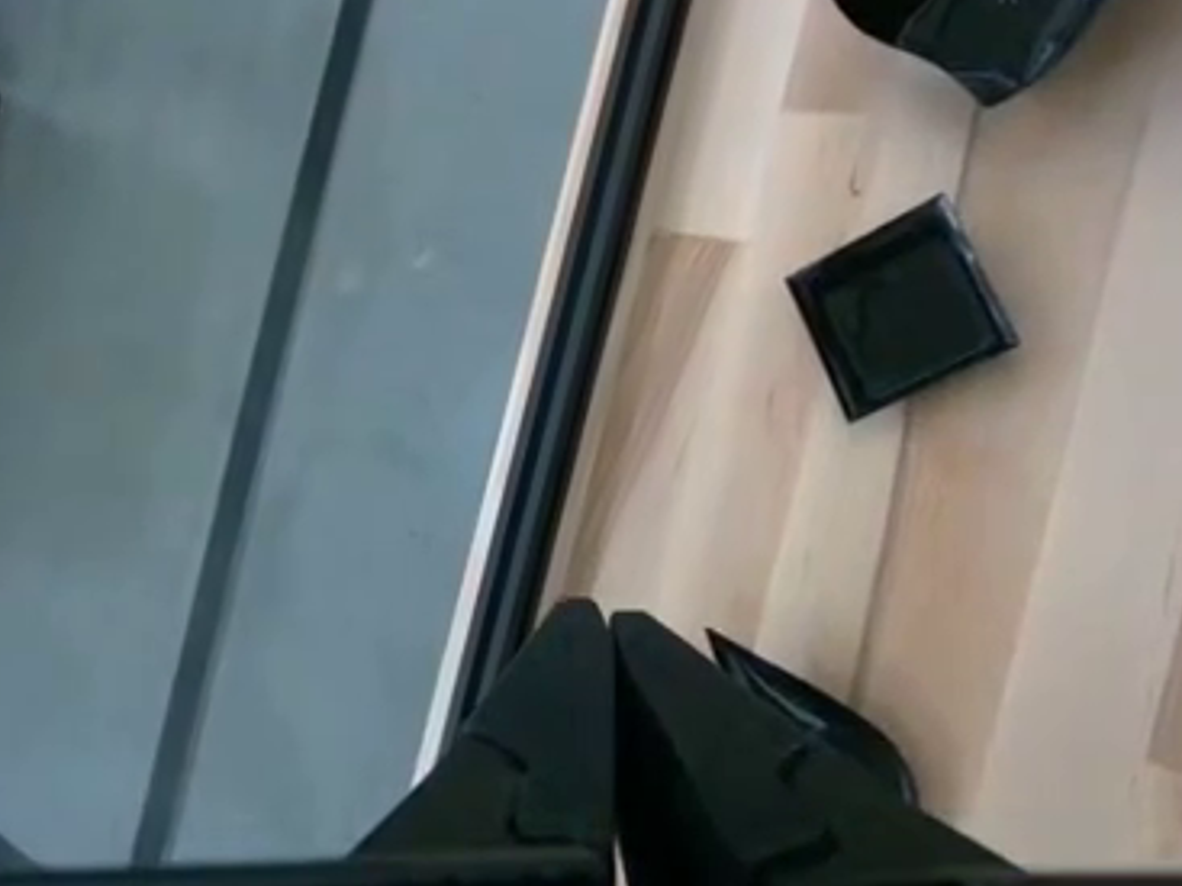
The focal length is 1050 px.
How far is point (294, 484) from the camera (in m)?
1.73
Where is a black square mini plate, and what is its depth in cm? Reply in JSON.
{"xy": [906, 317], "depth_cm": 37.2}
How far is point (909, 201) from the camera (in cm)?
38.6
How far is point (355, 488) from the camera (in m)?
1.65
